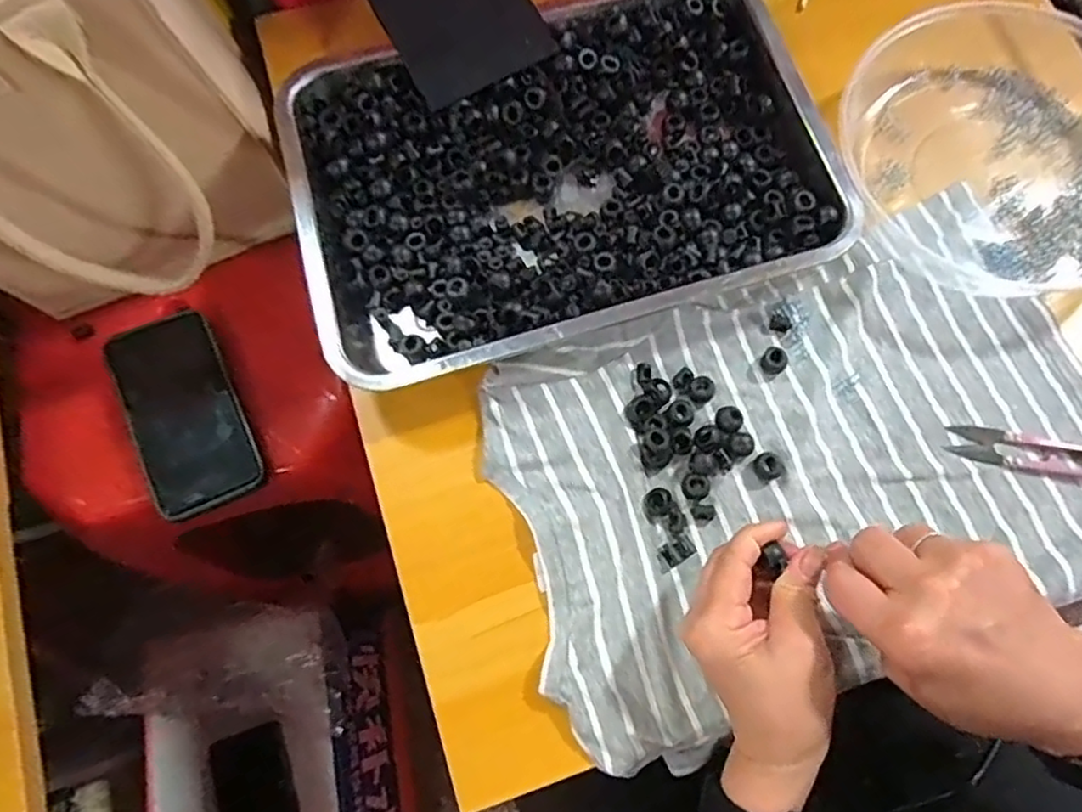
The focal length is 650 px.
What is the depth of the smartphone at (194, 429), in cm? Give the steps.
Edge pixels: (149, 322), (220, 506)
True span across the view ≈ 14.7 cm
Apparent span = √((220 − 149)² + (506 − 322)²) = 197 px
Distance from the camera = focal length × true span ÷ apparent span = 650 × 14.7 ÷ 197 = 48.5 cm
